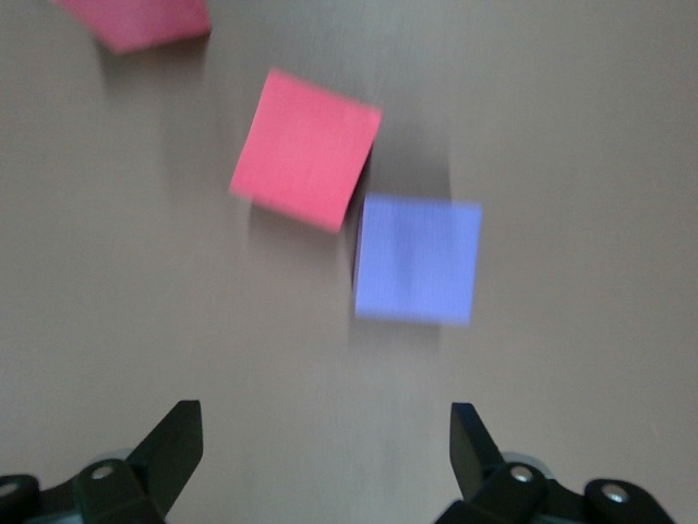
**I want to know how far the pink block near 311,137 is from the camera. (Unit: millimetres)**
About 209 millimetres from the camera.

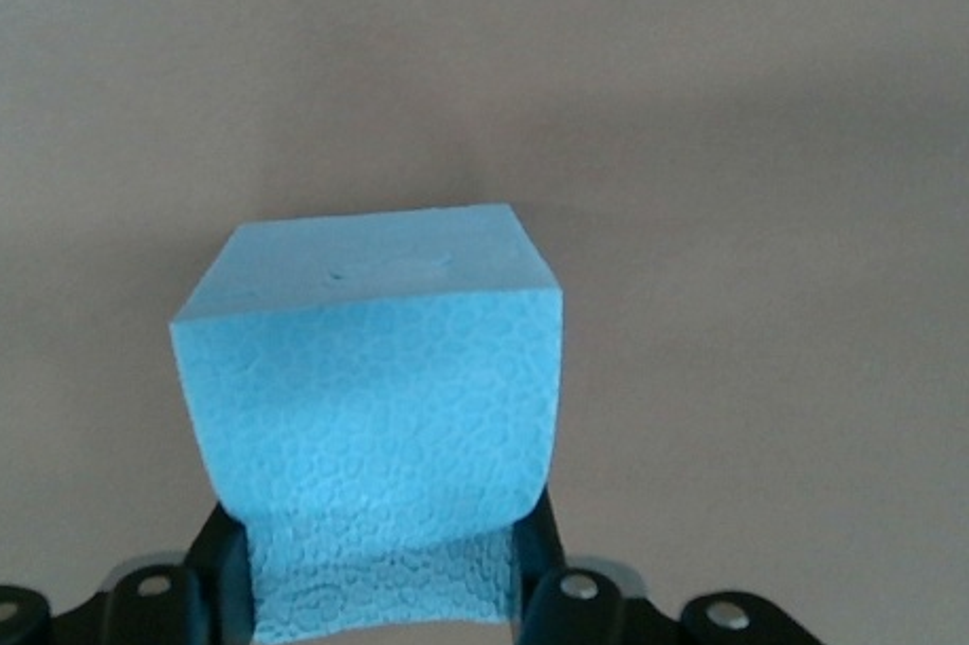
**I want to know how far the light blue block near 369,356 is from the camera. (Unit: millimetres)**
About 126 millimetres from the camera.

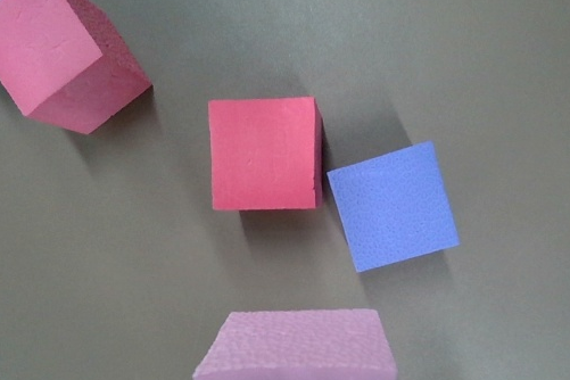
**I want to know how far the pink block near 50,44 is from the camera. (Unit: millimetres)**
About 247 millimetres from the camera.

